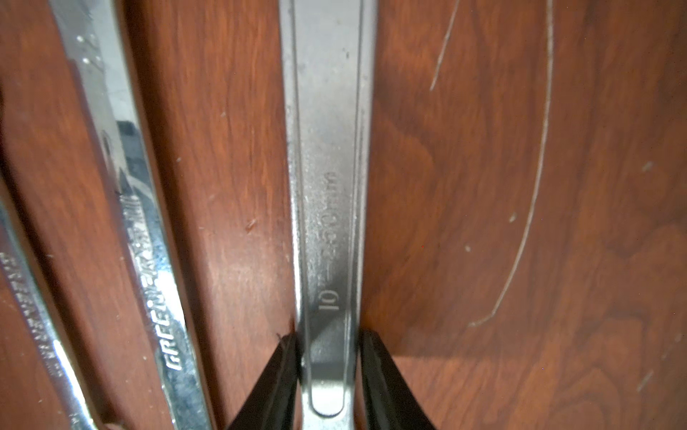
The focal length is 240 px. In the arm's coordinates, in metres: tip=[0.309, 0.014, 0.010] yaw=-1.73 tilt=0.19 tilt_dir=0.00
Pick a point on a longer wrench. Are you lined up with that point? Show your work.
Longer wrench: pixel (94, 42)
Spot straight below the gripper: (336, 350)
Offset right in the image ≈ -0.067 m
Offset up in the image ≈ 0.098 m
Image right, in the arm's axes = (cos(yaw), sin(yaw)) = (cos(-1.73), sin(-1.73)) = (-0.159, -0.987)
Image up, in the arm's axes = (-sin(yaw), cos(yaw)) = (0.987, -0.159)
Move = offset right * image right + offset up * image up = -0.067 * (-0.159, -0.987) + 0.098 * (0.987, -0.159) = (0.107, 0.051) m
Target = tip + move = (0.309, 0.014) + (0.107, 0.051) = (0.416, 0.065) m
Length of the move = sqrt(0.107^2 + 0.051^2) = 0.119 m
Lined up (within 0.02 m)? 0.119 >= 0.02, so no
